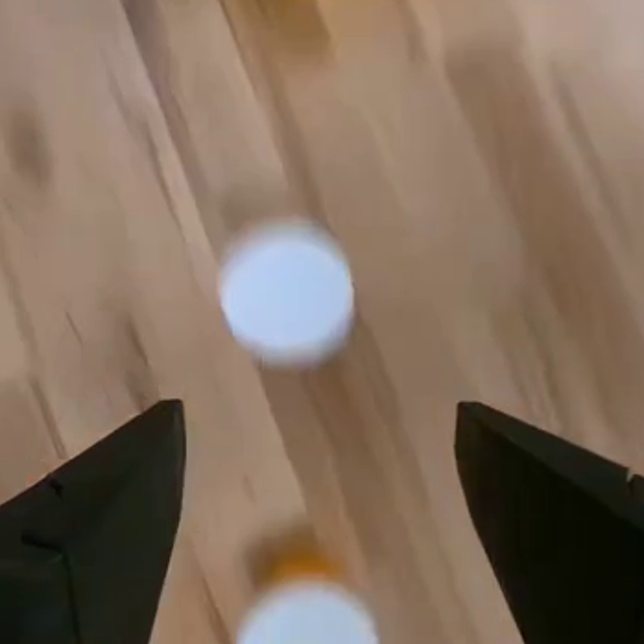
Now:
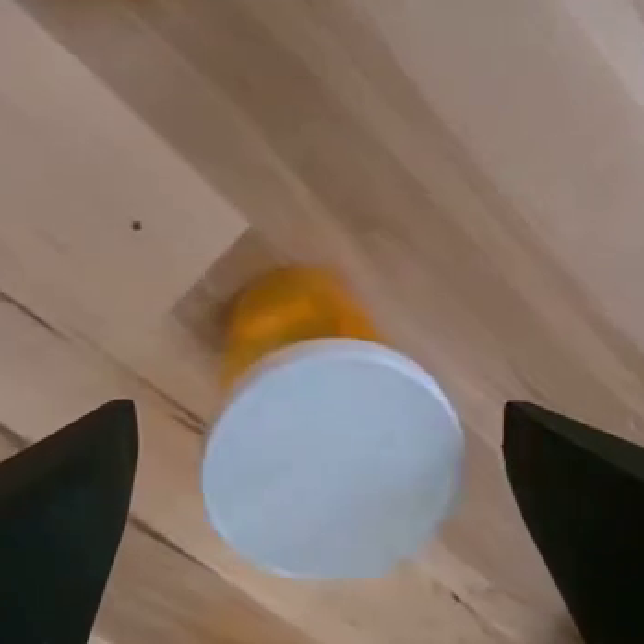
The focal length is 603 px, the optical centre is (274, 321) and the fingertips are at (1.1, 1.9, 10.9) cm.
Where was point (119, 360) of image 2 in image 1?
[203, 569]
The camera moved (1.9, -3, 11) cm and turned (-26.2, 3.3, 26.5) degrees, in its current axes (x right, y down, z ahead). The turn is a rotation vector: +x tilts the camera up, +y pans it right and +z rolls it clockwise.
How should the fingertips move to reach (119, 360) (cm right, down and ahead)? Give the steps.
In image 1: (203, 569)
Lens distortion: small
Without the rotation = (203, 569) rotated by (26.2, -3.3, -26.5) degrees = (224, 303)
Shift in x = 224 - 119 = 105 px
Pixels from centre = 224 - 274 = -50 px
Depth = (focal length · move right - pixels from centre · move ahead) / shift = (603 · 1.9 - (-50) · 11) / 105 = (1145.7 - (-550)) / 105 = 1695.7 / 105 = 16.1 cm
Right of the camera = (x - centre x) · depth / focal length = (119 - 274) · 16.1 / 603 = -4.1 cm
Down from the camera = (y - centre y) · depth / focal length = (360 - 321) · 16.1 / 603 = 1.0 cm
Offset = (right, down, depth) - fingertips = (-4.1, 1.0, 16.1) - (1.1, 1.9, 10.9) = (-5.2, -0.9, 5.2) cm
Between the fingers? no
